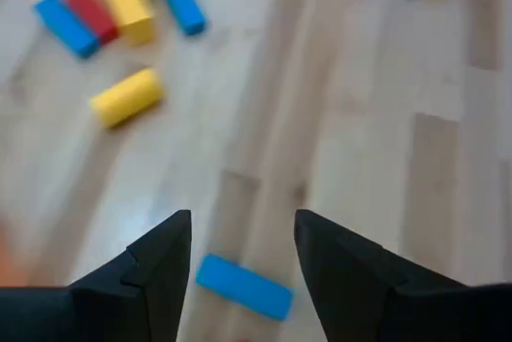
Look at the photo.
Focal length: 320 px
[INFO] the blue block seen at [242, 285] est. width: 2.5 centimetres
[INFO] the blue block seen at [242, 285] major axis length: 7.6 centimetres
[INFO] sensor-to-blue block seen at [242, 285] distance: 24.2 centimetres
